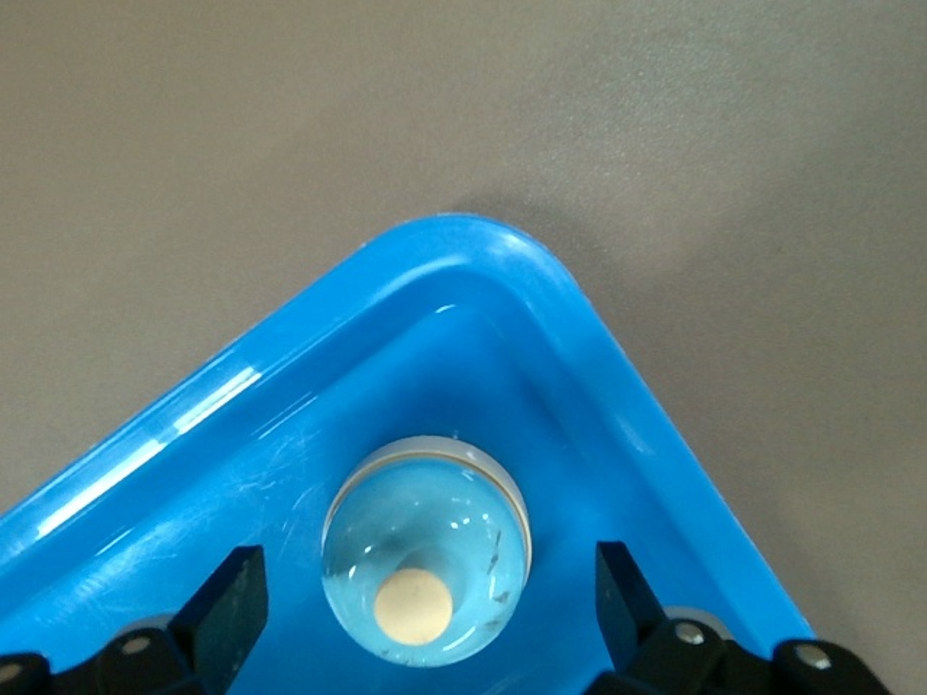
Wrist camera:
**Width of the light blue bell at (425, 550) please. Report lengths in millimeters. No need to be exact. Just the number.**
58

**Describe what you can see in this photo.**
A shiny blue tray with a rounded corner sits on a plain grey-brown surface. Inside it is a light blue, domed object like a call bell, with a cream button on top. Two black gripper fingers reach in from the bottom of the picture.

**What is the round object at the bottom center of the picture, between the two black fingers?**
A light blue call bell

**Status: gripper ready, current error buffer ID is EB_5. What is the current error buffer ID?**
EB_5

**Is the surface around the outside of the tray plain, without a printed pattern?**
Yes, the surface around the tray is plain.

